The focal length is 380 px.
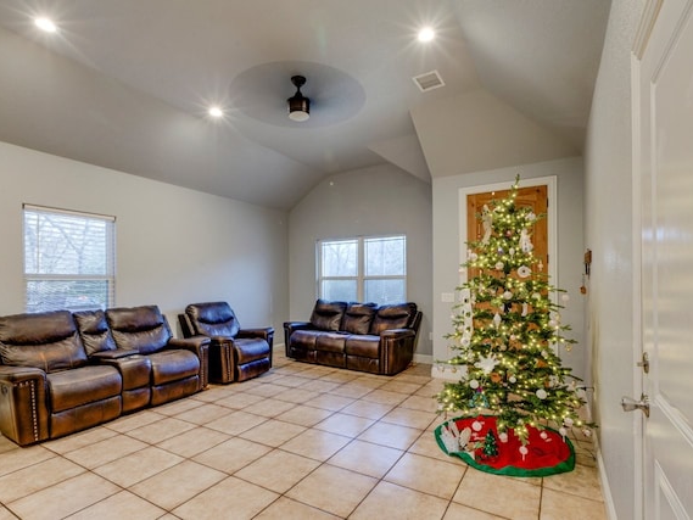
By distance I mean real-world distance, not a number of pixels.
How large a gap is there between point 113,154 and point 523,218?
4276mm

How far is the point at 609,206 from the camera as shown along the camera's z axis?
2.02 meters

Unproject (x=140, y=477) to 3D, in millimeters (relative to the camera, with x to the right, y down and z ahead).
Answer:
(-1348, 1427, 2471)

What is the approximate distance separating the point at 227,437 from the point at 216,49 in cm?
315

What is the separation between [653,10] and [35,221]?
4.92m

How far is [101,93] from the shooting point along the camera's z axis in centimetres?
357

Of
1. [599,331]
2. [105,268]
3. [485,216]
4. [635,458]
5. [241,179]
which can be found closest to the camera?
[635,458]

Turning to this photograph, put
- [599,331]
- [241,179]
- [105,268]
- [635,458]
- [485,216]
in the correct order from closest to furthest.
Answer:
[635,458], [599,331], [485,216], [105,268], [241,179]

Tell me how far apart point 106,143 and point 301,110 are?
7.37 feet

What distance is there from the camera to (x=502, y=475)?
2518mm

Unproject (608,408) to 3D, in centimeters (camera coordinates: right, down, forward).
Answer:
(146, 83, 217)

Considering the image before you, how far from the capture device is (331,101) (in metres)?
4.00

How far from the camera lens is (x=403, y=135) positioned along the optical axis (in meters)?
4.97

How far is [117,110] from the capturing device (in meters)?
3.82

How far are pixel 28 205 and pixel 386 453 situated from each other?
411 cm

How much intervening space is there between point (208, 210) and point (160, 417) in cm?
311

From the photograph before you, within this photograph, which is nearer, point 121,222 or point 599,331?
point 599,331

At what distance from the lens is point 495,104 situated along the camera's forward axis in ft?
12.8

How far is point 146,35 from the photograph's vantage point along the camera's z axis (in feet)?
9.50

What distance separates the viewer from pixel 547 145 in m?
4.04

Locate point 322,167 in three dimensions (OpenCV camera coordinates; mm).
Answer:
(-408, -1531, 6317)

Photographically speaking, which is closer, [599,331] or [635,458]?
[635,458]

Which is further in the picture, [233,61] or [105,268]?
[105,268]
